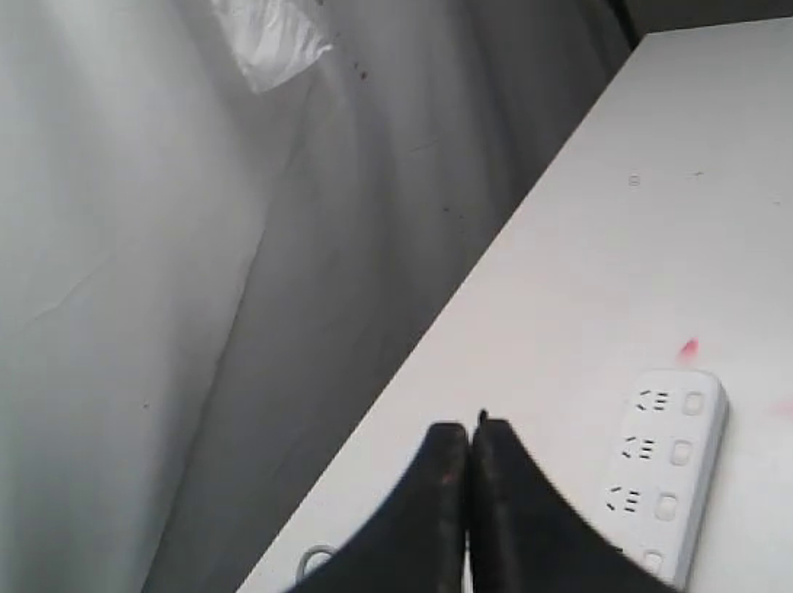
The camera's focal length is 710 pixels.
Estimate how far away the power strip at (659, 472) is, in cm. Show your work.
True size ≈ 7.3 cm
Edge pixels: (611, 460), (711, 485)
Apparent size = √((711 − 611)² + (485 − 460)²) = 103 px
Depth = focal length × true size / apparent size = 710 × 7.3 / 103 = 50.3 cm
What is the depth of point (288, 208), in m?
1.025
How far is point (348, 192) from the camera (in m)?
1.103
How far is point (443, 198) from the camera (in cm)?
125.8
